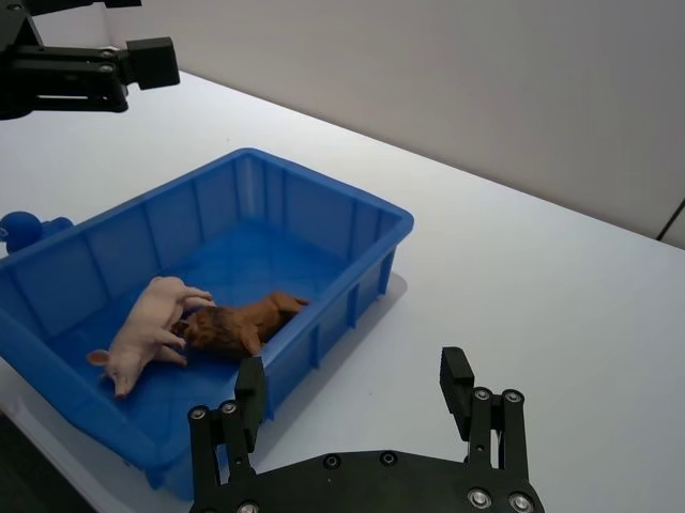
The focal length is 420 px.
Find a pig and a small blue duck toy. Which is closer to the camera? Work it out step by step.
Pig: at (143, 341), depth ≈ 26.7 cm
Small blue duck toy: at (23, 230), depth ≈ 32.8 cm
Comparison: 26.7 < 32.8
Closer: pig
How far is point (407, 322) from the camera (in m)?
0.340
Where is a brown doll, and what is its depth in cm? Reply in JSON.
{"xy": [227, 331], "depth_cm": 27.6}
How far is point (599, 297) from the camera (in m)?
0.379
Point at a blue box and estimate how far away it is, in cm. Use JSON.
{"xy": [253, 224], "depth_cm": 41.1}
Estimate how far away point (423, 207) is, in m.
0.467
